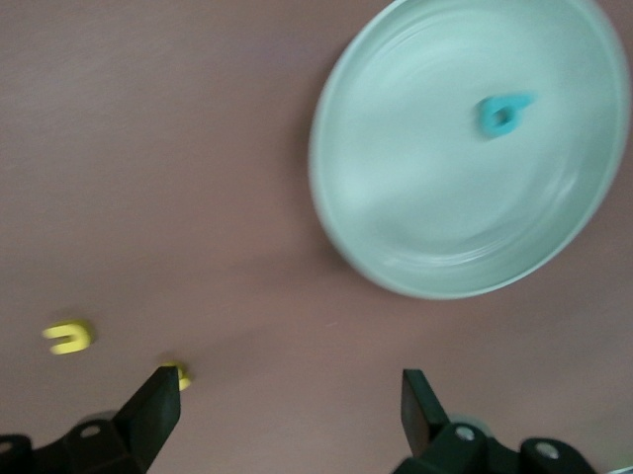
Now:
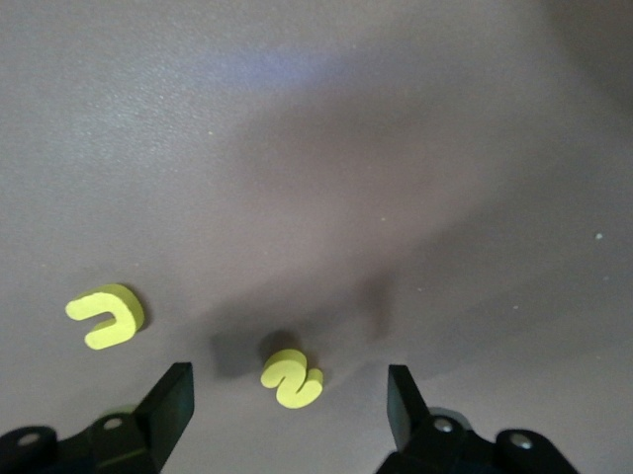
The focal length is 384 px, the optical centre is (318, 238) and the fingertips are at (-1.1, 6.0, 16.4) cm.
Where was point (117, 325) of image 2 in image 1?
[74, 342]
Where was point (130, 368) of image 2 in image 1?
[76, 365]
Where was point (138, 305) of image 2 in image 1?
[90, 331]
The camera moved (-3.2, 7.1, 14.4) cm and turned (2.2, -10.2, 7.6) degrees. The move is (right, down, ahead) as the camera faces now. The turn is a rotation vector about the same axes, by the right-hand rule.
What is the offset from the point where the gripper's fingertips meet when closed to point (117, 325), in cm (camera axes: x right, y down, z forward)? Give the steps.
Same point in image 1: (74, 342)
Lens distortion: small
Corrected for the turn = (74, 342) rotated by (-2.2, 10.2, -7.6) degrees = (174, 373)
Shift in x = 174 - 117 = 57 px
Pixels from centre = 174 - 318 = -144 px
Depth = (focal length * move right - pixels from centre * move ahead) / shift = (384 * (-3.2) - (-144) * 14.4) / 57 = (-1228.8 - (-2073.6)) / 57 = 844.8 / 57 = 14.8 cm
Right of the camera = (x - centre x) * depth / focal length = (117 - 318) * 14.8 / 384 = -7.7 cm
Down from the camera = (y - centre y) * depth / focal length = (325 - 238) * 14.8 / 384 = 3.4 cm
From the fingertips = (right, down, depth) - fingertips = (-7.7, 3.4, 14.8) - (-1.1, 6.0, 16.4) = (-6.6, -2.6, -1.6) cm
If I closed now, would that point be between the fingertips? no
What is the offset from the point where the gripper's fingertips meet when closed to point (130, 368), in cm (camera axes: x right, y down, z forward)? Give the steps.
Same point in image 1: (76, 365)
Lens distortion: small
Corrected for the turn = (76, 365) rotated by (-2.2, 10.2, -7.6) degrees = (178, 395)
Shift in x = 178 - 130 = 48 px
Pixels from centre = 178 - 318 = -140 px
Depth = (focal length * move right - pixels from centre * move ahead) / shift = (384 * (-3.2) - (-140) * 14.4) / 48 = (-1228.8 - (-2016)) / 48 = 787.2 / 48 = 16.4 cm
Right of the camera ~ -8.2 cm
Down from the camera ~ 5.7 cm
From the fingertips = (right, down, depth) - fingertips = (-8.2, 5.7, 16.4) - (-1.1, 6.0, 16.4) = (-7.1, -0.3, 0.0) cm
If I closed now, would that point be between the fingertips? no
